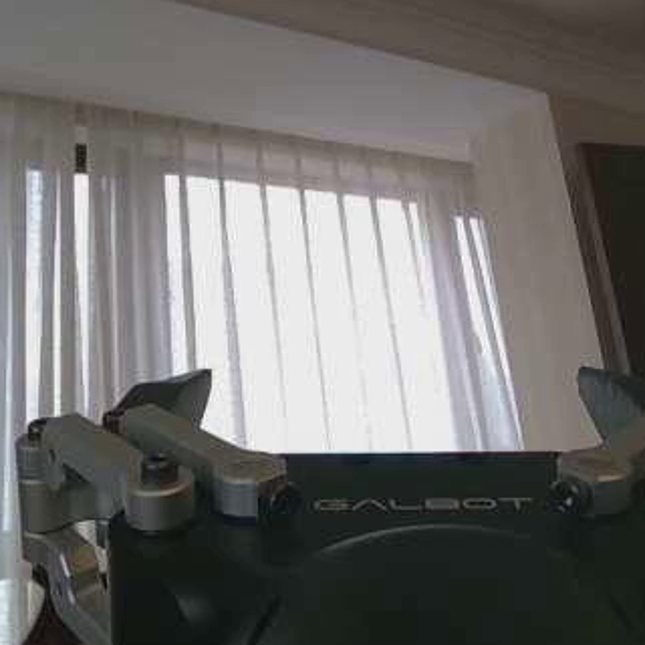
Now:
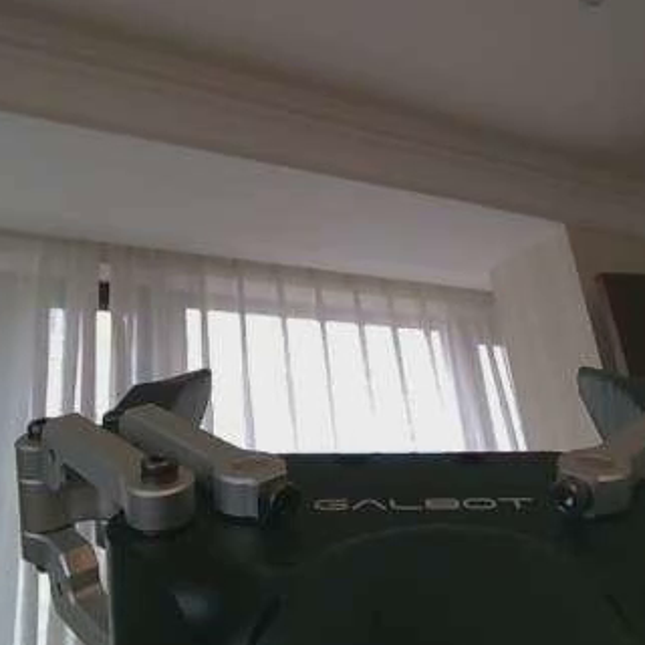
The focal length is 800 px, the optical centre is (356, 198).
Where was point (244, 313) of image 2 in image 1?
[223, 180]
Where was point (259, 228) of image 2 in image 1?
[238, 91]
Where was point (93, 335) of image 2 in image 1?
[71, 202]
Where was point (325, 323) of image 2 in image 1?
[304, 192]
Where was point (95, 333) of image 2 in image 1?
[73, 200]
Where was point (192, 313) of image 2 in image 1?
[171, 180]
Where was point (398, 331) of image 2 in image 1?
[376, 202]
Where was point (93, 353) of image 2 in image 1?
[71, 222]
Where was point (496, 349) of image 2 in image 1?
[473, 222]
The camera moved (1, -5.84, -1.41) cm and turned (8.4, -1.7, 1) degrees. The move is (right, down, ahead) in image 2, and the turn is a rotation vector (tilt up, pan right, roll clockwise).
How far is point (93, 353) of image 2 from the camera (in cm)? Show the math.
Same point in image 1: (71, 222)
Lens distortion: small
Corrected for the turn = (71, 222) rotated by (-8.4, 1.7, -1) degrees = (95, 345)
Disparity in y = 345 - 353 = -8 px, too small to triangulate
Depth ≈ 257.4 cm
